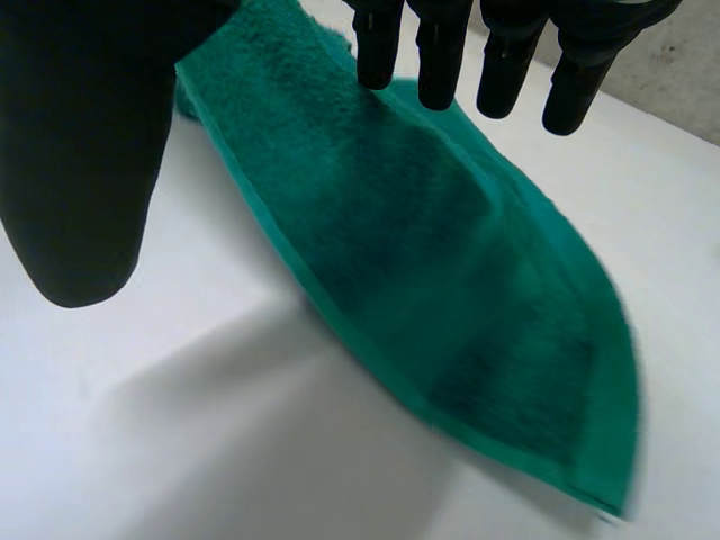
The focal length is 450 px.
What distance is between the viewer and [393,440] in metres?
0.16

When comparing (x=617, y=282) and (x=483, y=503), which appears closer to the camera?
(x=483, y=503)

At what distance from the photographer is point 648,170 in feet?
1.38

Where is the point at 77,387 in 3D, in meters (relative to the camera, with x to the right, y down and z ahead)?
(-0.094, 0.041, 0.148)

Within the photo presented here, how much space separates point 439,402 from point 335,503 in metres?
0.05

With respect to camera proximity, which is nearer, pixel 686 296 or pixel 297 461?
pixel 297 461

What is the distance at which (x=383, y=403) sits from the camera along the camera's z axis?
0.17 m

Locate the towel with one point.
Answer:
(451, 280)

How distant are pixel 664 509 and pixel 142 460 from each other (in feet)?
0.60

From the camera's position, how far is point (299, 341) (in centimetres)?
17.7

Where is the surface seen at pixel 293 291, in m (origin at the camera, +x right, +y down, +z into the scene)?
(-0.027, 0.011, 0.192)

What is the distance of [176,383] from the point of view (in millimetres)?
156

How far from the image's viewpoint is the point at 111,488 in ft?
0.43

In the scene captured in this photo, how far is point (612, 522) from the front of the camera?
0.15 metres

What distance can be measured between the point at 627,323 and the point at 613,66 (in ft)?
1.79

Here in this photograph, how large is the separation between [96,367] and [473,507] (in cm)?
13.6

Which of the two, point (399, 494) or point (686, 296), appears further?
point (686, 296)

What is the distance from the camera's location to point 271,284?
193 mm
